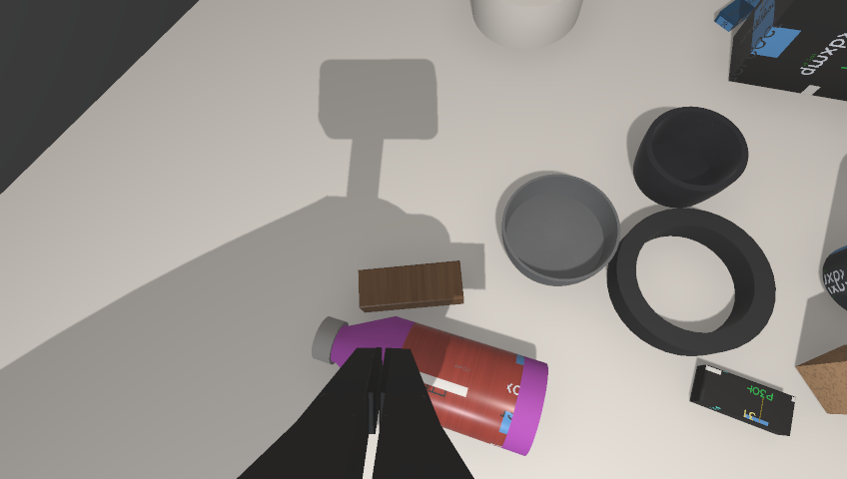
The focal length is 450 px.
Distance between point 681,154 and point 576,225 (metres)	0.107
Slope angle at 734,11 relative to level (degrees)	0
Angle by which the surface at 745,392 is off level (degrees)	0
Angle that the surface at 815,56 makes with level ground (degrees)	90
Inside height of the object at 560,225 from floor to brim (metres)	0.025
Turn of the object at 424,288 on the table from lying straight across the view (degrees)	4
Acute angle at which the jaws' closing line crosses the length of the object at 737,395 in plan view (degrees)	21
